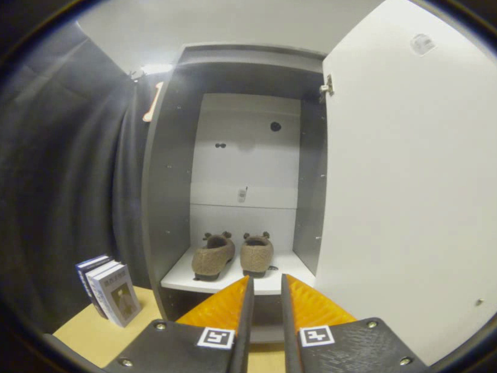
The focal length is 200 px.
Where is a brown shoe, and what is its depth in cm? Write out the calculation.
Pixel: (257, 247)
Endpoints: (240, 254), (272, 254)
Apparent size = 272 − 240 = 32 px
True size ≈ 7.1 cm
Depth = focal length × true size / apparent size = 200 × 7.1 / 32 = 44.4 cm
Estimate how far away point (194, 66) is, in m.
0.336
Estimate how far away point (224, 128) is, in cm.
60.3
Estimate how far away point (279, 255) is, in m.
0.586
